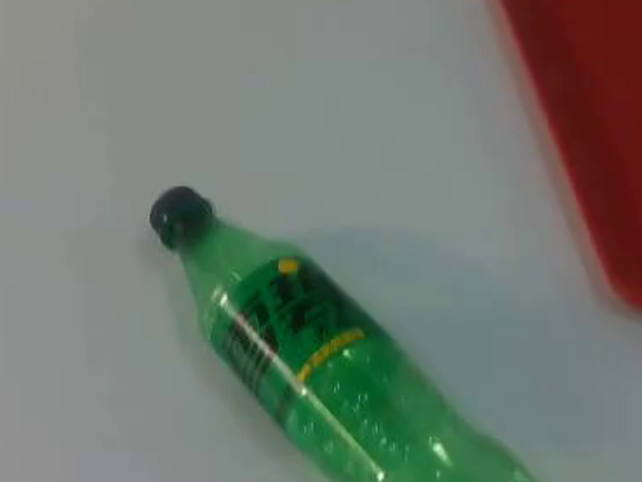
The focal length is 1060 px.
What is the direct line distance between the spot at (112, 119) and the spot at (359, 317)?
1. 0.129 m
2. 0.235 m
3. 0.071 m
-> 2
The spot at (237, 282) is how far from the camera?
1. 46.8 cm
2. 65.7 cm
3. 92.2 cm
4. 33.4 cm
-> 1
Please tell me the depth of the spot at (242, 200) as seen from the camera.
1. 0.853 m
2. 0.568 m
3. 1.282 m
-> 2
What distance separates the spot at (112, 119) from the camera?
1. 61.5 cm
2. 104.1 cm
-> 1
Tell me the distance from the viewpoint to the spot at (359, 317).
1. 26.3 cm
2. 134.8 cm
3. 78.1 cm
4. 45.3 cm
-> 4
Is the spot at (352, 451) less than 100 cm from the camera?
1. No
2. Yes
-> 2
